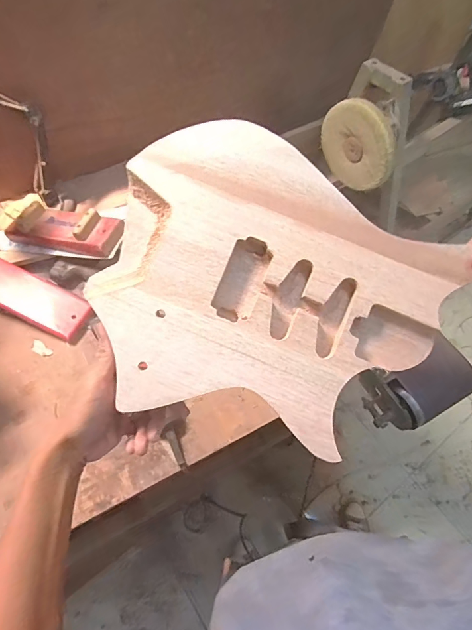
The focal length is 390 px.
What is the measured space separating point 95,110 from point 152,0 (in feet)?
0.875

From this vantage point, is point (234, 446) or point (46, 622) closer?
point (46, 622)

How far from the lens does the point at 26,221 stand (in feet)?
2.979

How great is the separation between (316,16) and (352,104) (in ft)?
0.996

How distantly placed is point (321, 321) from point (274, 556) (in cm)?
27.7

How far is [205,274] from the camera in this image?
373 millimetres

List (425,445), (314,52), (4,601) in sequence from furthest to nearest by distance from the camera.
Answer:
(425,445)
(314,52)
(4,601)

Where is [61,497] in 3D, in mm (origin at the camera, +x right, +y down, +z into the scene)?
(-157, 165, 359)

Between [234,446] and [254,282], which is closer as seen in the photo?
[254,282]

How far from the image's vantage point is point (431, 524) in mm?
1281

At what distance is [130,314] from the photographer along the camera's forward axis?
37.1cm

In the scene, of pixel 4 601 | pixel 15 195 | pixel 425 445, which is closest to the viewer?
pixel 4 601

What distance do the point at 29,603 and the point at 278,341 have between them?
293 millimetres

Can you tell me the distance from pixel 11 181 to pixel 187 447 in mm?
866

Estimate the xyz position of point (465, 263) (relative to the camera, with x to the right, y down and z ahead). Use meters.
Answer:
(0.227, -0.051, 0.376)

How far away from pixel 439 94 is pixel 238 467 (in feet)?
4.827

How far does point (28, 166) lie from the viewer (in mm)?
1039

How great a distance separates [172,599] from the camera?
120.5 cm

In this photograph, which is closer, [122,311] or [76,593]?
[122,311]

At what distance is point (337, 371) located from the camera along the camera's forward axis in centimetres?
37.2

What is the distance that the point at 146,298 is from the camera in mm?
372

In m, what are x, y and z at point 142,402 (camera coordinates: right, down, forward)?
(-0.088, 0.082, 0.370)

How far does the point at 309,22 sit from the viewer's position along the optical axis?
1.096m
